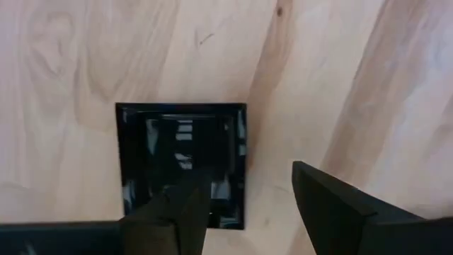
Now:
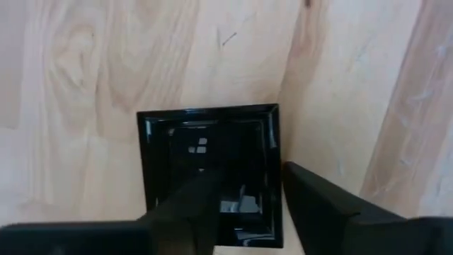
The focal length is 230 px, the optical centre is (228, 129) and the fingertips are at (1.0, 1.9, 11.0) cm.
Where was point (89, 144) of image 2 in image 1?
[66, 131]
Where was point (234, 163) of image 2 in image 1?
[205, 153]
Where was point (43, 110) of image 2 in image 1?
[18, 95]
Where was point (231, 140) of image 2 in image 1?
[204, 132]
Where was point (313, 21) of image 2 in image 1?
[284, 29]
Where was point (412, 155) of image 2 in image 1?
[359, 153]
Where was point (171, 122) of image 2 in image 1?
[149, 113]
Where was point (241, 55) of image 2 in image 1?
[217, 55]
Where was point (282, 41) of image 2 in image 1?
[255, 44]
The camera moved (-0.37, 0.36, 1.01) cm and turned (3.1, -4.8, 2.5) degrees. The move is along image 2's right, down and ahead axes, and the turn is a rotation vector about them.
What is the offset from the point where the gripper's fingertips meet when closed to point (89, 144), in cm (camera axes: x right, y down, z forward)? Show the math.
In image 1: (66, 131)
Lens distortion: small
Corrected for the turn = (66, 131) rotated by (-3.1, 4.8, -2.5) degrees = (93, 149)
Shift in y = 149 - 144 = 5 px, too small to triangulate
Depth by eye ≈ 12.8 cm
Right of the camera = (x - centre x) * depth / focal length = (89 - 228) * 12.8 / 230 = -7.7 cm
Down from the camera = (y - centre y) * depth / focal length = (144 - 129) * 12.8 / 230 = 0.8 cm
Offset = (right, down, depth) - fingertips = (-7.7, 0.8, 12.8) - (1.0, 1.9, 11.0) = (-8.7, -1.1, 1.8) cm
Would closing now pinch that exact spot? no
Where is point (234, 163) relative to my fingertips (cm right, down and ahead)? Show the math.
In image 1: (205, 153)
Lens distortion: small
Corrected for the turn = (205, 153) rotated by (-3.1, 4.8, -2.5) degrees = (226, 166)
Shift in x = 226 - 234 = -8 px, too small to triangulate
Depth by eye ≈ 10.3 cm
Right of the camera = (x - centre x) * depth / focal length = (234 - 228) * 10.3 / 230 = 0.3 cm
Down from the camera = (y - centre y) * depth / focal length = (163 - 129) * 10.3 / 230 = 1.5 cm
Offset = (right, down, depth) - fingertips = (0.3, 1.5, 10.3) - (1.0, 1.9, 11.0) = (-0.7, -0.4, -0.7) cm
Would closing now pinch that exact spot? yes
